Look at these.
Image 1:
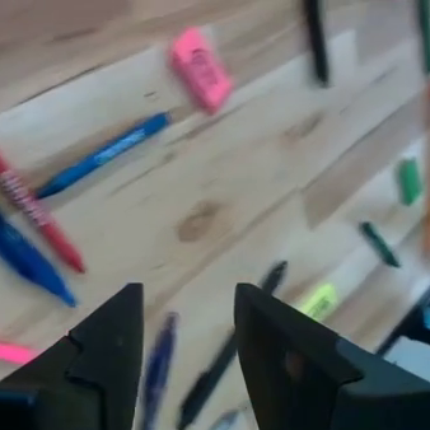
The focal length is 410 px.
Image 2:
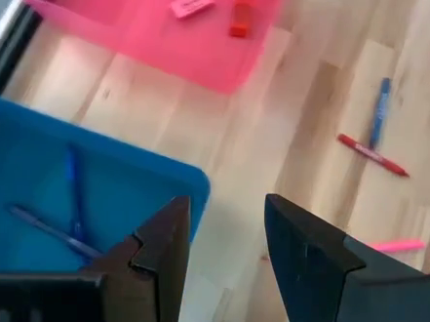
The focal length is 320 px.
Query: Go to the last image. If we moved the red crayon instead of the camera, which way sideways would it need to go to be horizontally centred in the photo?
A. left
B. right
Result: A
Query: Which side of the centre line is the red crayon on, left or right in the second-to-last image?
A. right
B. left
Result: B
